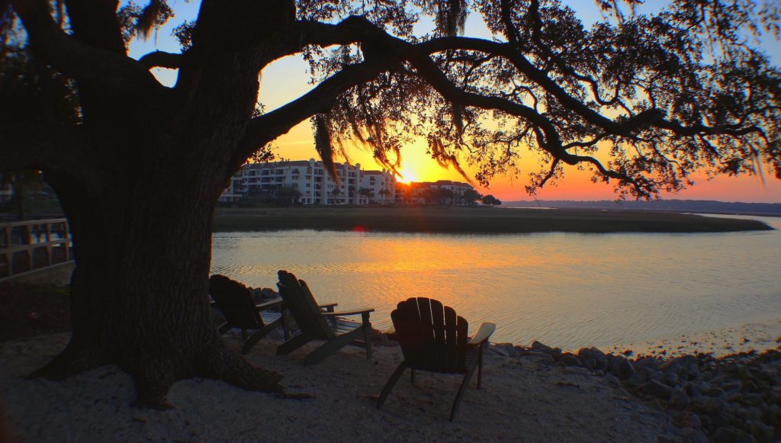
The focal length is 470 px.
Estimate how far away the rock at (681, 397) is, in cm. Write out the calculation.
Edge pixels: (679, 387), (679, 407)
Real span ≈ 18.1 cm
Span in pixels = 407 - 387 = 20 px
Distance from the camera = focal length · real span / span in pixels = 470 · 18.1 / 20 = 425.4 cm
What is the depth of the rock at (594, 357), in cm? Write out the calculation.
Edge pixels: (577, 357), (607, 357)
Real span ≈ 32.8 cm
Span in pixels = 607 - 577 = 30 px
Distance from the camera = focal length · real span / span in pixels = 470 · 32.8 / 30 = 513.9 cm
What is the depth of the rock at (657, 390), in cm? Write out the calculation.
Edge pixels: (643, 384), (671, 396)
Real span ≈ 28.0 cm
Span in pixels = √((671 - 643)² + (396 - 384)²) = 30 px
Distance from the camera = focal length · real span / span in pixels = 470 · 28.0 / 30 = 438.7 cm
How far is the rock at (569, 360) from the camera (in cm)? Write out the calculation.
Edge pixels: (559, 360), (580, 361)
Real span ≈ 23.3 cm
Span in pixels = √((580 - 559)² + (361 - 360)²) = 21 px
Distance from the camera = focal length · real span / span in pixels = 470 · 23.3 / 21 = 521.5 cm
